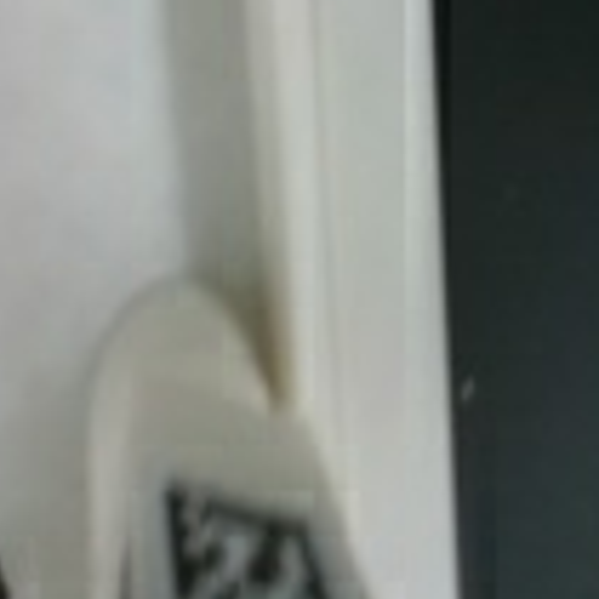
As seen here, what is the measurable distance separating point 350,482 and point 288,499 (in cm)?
3.1

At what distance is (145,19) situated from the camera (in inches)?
6.42

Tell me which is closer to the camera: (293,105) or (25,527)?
(293,105)

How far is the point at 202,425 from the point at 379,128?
4.1 cm

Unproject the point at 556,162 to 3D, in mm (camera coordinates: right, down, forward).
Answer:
(57, -17, 196)

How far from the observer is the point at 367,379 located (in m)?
0.157

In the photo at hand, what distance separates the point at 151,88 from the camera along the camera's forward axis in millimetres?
165

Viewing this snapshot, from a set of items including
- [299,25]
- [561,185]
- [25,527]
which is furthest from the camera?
[561,185]

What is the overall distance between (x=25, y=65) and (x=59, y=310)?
26 mm

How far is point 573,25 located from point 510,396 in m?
0.048

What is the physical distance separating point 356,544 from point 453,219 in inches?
1.97

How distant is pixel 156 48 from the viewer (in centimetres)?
16.4

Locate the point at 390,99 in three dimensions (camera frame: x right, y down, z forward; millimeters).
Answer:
(15, -19, 150)

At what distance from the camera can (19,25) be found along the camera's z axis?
158mm

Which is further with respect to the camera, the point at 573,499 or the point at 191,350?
the point at 573,499

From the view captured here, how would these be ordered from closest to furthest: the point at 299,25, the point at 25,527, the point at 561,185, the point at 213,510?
1. the point at 213,510
2. the point at 299,25
3. the point at 25,527
4. the point at 561,185

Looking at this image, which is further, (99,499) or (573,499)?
(573,499)

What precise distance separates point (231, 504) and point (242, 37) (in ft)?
0.203

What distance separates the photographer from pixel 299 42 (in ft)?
0.475

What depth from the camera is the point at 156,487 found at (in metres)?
0.121

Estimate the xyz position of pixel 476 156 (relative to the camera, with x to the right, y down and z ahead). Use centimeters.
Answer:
(3.8, -1.7, 19.0)

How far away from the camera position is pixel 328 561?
0.397ft

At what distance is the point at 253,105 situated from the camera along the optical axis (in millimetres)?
170
